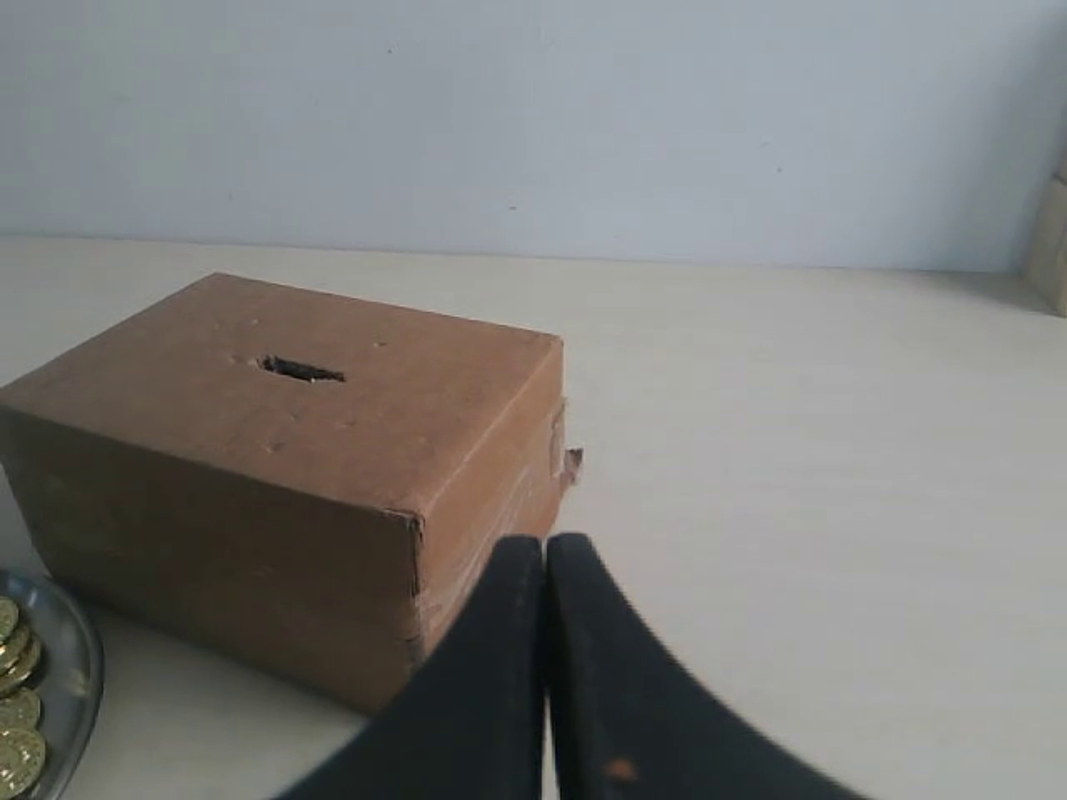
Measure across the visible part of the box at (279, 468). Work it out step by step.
True size ≈ 16.7 cm
Endpoints: (245, 660), (312, 292)
Apparent size = √((312 − 245)² + (660 − 292)²) = 374 px
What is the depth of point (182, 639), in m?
0.352
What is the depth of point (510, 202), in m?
0.685
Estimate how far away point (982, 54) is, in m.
0.578
